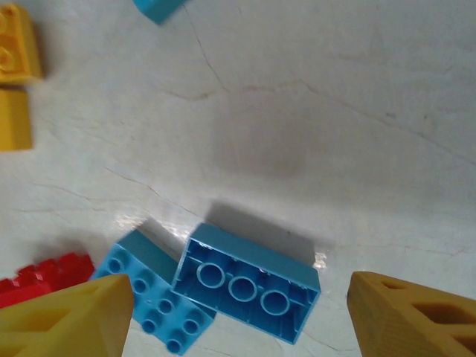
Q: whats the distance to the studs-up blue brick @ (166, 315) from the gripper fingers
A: My estimate: 75 mm.
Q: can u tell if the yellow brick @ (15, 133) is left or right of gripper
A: Pretty sure it's left.
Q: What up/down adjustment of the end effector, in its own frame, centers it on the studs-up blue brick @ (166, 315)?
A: Move the gripper 56 mm down.
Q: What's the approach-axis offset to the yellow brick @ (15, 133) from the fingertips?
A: 81 mm ahead.
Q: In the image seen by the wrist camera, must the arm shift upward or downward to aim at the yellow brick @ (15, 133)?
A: Up in the wrist-cam view.
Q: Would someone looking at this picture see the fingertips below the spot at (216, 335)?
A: No.
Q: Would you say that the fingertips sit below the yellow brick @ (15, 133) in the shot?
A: Yes.
